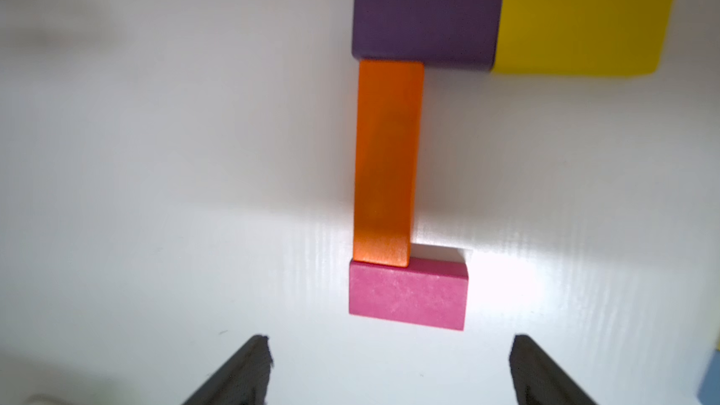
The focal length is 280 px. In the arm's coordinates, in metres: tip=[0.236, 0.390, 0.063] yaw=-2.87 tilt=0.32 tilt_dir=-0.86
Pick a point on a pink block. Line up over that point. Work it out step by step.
Pink block: at (417, 294)
Where the gripper would land: (400, 288)
Offset right in the picture ~ 0.009 m
Offset up in the picture ~ -0.002 m
Picture right, in the arm's axes = (cos(yaw), sin(yaw)) = (cos(-2.87), sin(-2.87)) = (-0.963, -0.268)
Picture up, in the arm's axes = (-sin(yaw), cos(yaw)) = (0.268, -0.963)
Move = offset right * picture right + offset up * picture up = 0.009 * (-0.963, -0.268) + (-0.002) * (0.268, -0.963) = (-0.009, 0.000) m
Target = tip + move = (0.236, 0.390) + (-0.009, 0.000) = (0.227, 0.390) m
Length of the move = sqrt((-0.009)**2 + 0.000**2) = 0.009 m
Already lined up (within 0.02 m)? 0.009 < 0.02, so yes
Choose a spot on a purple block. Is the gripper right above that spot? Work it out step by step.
Purple block: at (429, 22)
Where the gripper would land: (400, 288)
Offset right in the picture ~ 0.011 m
Offset up in the picture ~ 0.112 m
Picture right, in the arm's axes = (cos(yaw), sin(yaw)) = (cos(-2.87), sin(-2.87)) = (-0.963, -0.268)
Picture up, in the arm's axes = (-sin(yaw), cos(yaw)) = (0.268, -0.963)
Move = offset right * picture right + offset up * picture up = 0.011 * (-0.963, -0.268) + 0.112 * (0.268, -0.963) = (0.019, -0.111) m
Target = tip + move = (0.236, 0.390) + (0.019, -0.111) = (0.255, 0.279) m
Length of the move = sqrt(0.019**2 + (-0.111)**2) = 0.113 m
Lined up (within 0.02 m)? 0.113 >= 0.02, so no
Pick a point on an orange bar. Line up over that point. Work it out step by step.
Orange bar: at (389, 86)
Where the gripper would land: (400, 288)
Offset right in the picture ~ -0.005 m
Offset up in the picture ~ 0.090 m
Picture right, in the arm's axes = (cos(yaw), sin(yaw)) = (cos(-2.87), sin(-2.87)) = (-0.963, -0.268)
Picture up, in the arm's axes = (-sin(yaw), cos(yaw)) = (0.268, -0.963)
Move = offset right * picture right + offset up * picture up = -0.005 * (-0.963, -0.268) + 0.090 * (0.268, -0.963) = (0.029, -0.085) m
Target = tip + move = (0.236, 0.390) + (0.029, -0.085) = (0.265, 0.305) m
Length of the move = sqrt(0.029**2 + (-0.085)**2) = 0.090 m
Already lined up (within 0.02 m)? 0.090 >= 0.02, so no
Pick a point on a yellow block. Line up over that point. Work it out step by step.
Yellow block: at (574, 27)
Where the gripper would land: (400, 288)
Offset right in the picture ~ 0.068 m
Offset up in the picture ~ 0.109 m
Picture right, in the arm's axes = (cos(yaw), sin(yaw)) = (cos(-2.87), sin(-2.87)) = (-0.963, -0.268)
Picture up, in the arm's axes = (-sin(yaw), cos(yaw)) = (0.268, -0.963)
Move = offset right * picture right + offset up * picture up = 0.068 * (-0.963, -0.268) + 0.109 * (0.268, -0.963) = (-0.036, -0.123) m
Target = tip + move = (0.236, 0.390) + (-0.036, -0.123) = (0.200, 0.267) m
Length of the move = sqrt((-0.036)**2 + (-0.123)**2) = 0.128 m
Already lined up (within 0.02 m)? 0.128 >= 0.02, so no
